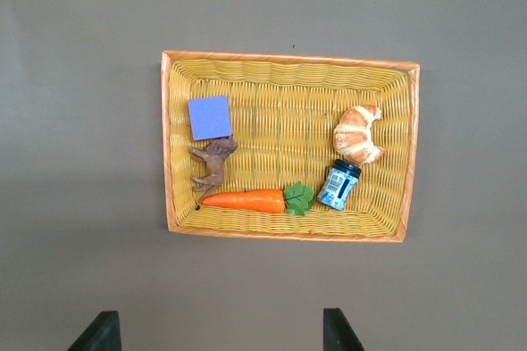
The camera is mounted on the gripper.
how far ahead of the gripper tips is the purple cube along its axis Around 15.0 inches forward.
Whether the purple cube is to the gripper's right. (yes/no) No
